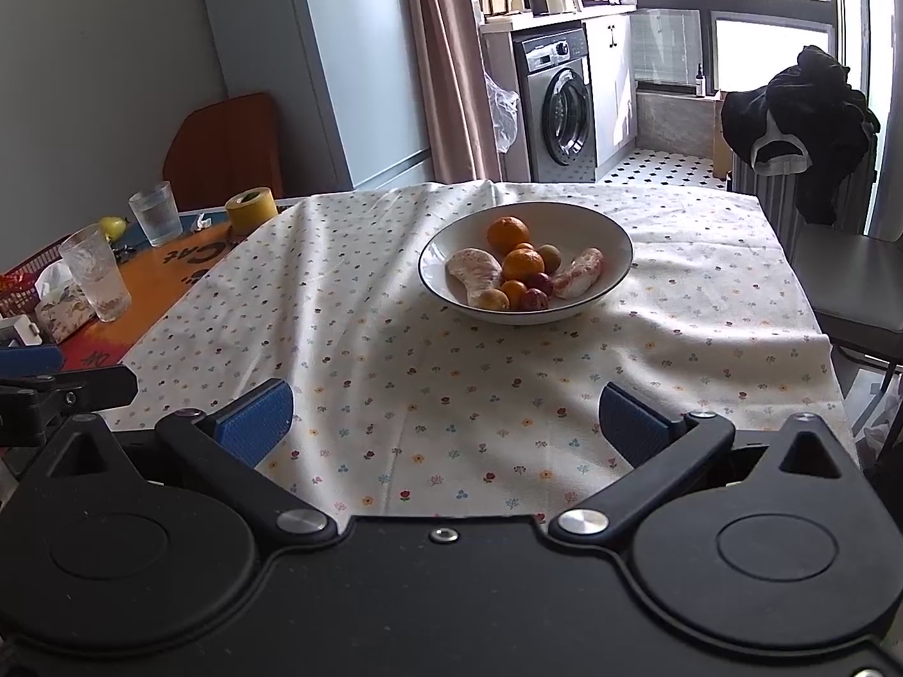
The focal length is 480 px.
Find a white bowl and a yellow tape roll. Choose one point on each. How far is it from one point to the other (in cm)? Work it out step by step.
White bowl: at (574, 229), depth ≈ 49.9 cm
Yellow tape roll: at (249, 208), depth ≈ 70.2 cm
Gap across the image ≈ 44.6 cm
Depth gap = 70.2 - 49.9 = 20.3 cm
Distance = √(gap across the image² + depth gap²) = √(44.6² + 20.3²) = 49.0 cm
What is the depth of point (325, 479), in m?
0.305
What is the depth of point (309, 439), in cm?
33.7
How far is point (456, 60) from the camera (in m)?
1.354
